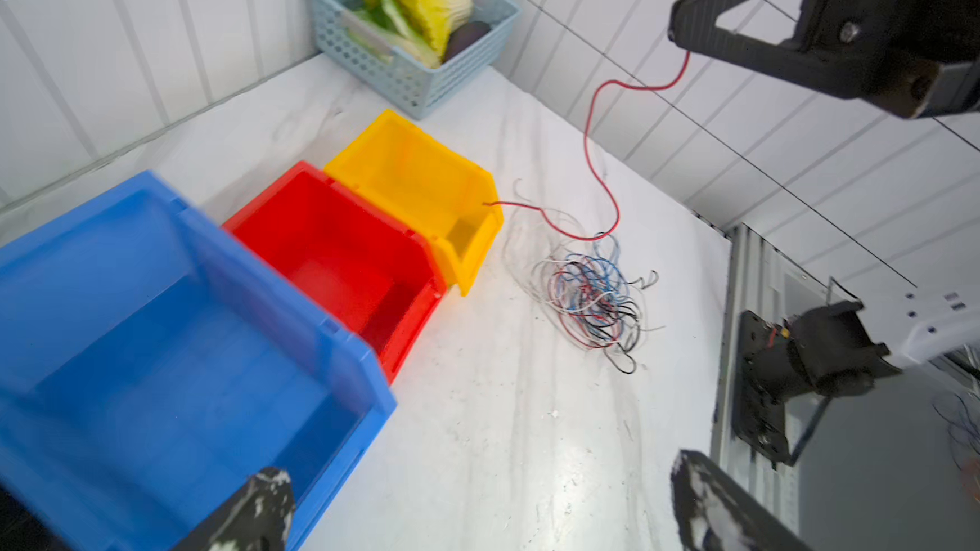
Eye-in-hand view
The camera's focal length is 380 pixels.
Considering the larger blue bin at <134, 368> and the yellow bin at <430, 188>, which is farther from the gripper's fingertip position?
The yellow bin.
right or left: where does the red bin at <344, 251> have to go to get to the larger blue bin at <134, 368>?
Left.
Does pushing the gripper 530mm ahead make its fingertips overshoot the red bin at <344, 251>? Yes or no?
Yes.
Image-space vertical direction of the larger blue bin at <134, 368> relative to the red bin at <344, 251>: up or down?
Down.
